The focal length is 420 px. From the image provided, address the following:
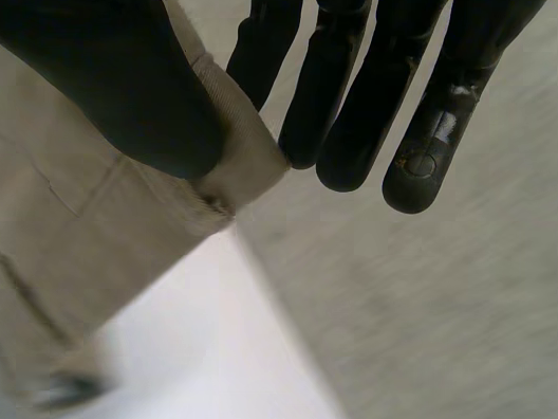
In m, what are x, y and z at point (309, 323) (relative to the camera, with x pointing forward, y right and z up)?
(0.723, 0.052, -0.196)

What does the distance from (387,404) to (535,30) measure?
2.000ft

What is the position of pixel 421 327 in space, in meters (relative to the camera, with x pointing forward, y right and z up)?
(0.653, 0.223, -0.185)

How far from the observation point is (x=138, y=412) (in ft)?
1.462

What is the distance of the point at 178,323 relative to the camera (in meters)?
0.542

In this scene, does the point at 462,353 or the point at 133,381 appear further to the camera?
the point at 462,353

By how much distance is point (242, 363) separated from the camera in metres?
0.585

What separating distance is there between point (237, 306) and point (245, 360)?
8.3cm

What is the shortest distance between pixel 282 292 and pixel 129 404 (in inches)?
13.43

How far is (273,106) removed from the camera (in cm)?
72.8

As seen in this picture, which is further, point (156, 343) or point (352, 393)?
point (352, 393)

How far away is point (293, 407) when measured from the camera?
2.017 feet

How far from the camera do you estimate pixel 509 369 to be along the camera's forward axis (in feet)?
1.990

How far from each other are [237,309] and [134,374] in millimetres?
200

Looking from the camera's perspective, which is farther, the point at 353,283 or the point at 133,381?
the point at 353,283

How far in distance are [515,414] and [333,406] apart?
0.889 feet

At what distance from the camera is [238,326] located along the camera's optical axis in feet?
2.034

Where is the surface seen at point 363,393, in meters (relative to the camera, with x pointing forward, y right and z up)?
(0.694, 0.140, -0.304)

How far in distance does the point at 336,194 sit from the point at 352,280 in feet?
0.478

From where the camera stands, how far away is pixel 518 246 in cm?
59.5

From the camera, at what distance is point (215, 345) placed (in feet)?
1.862
